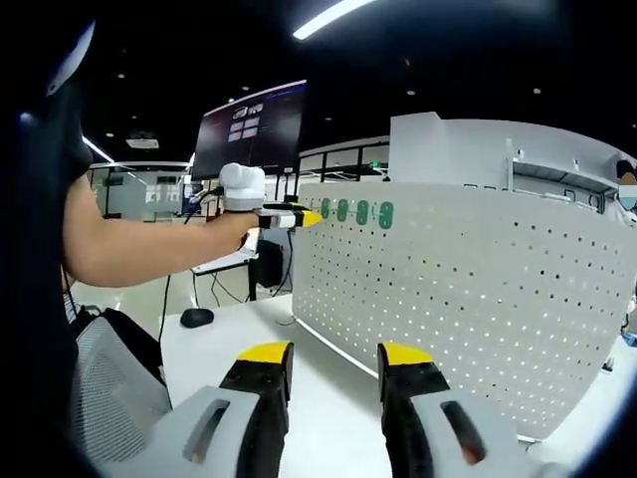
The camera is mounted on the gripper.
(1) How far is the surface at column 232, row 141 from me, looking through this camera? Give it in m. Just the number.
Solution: 0.697
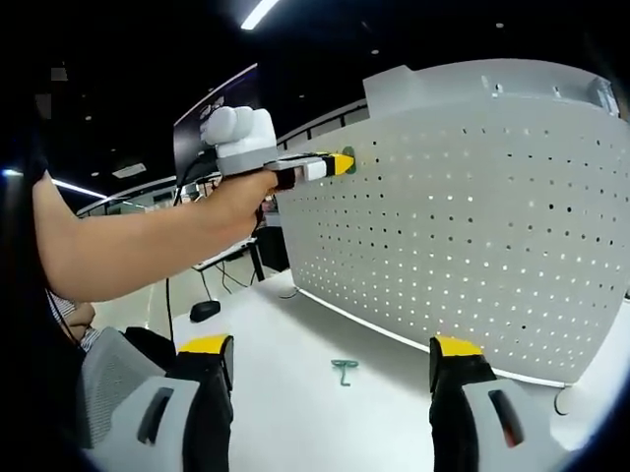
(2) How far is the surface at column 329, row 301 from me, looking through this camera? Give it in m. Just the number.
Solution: 0.476
